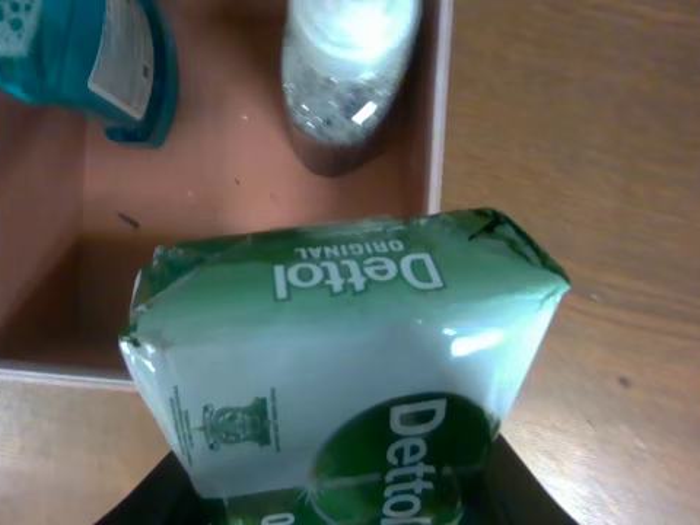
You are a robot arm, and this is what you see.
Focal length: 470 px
So how far away from us is the point at (502, 136) in this picture? Round it. Reply in plain English.

I'd say 0.29 m.

whats closer to the camera the point at (506, 474) or the point at (143, 223)
Reply in plain English.

the point at (506, 474)

Estimate the distance between the camera and the point at (232, 204). Round it. Reply in plain English.

I'd estimate 0.28 m.

From the camera's point of view, is the point at (314, 153) or the point at (54, 451) farther away? Reply in plain English.

I think the point at (54, 451).

